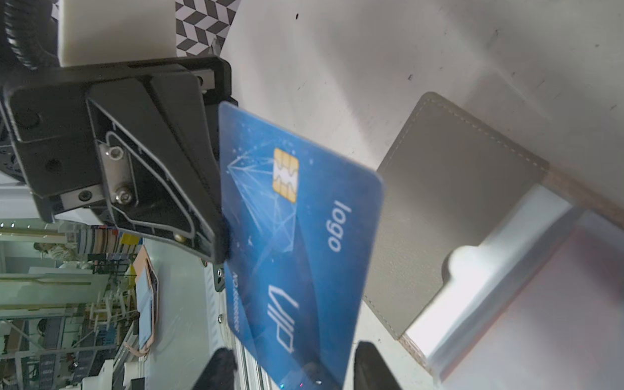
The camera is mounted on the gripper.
far object the spot at 213,201 vs the spot at 401,284: The spot at 401,284
far object the spot at 9,112 vs the spot at 396,63: The spot at 396,63
far object the spot at 204,376 vs the spot at 233,309: The spot at 233,309
the spot at 147,145 camera range: 121 mm
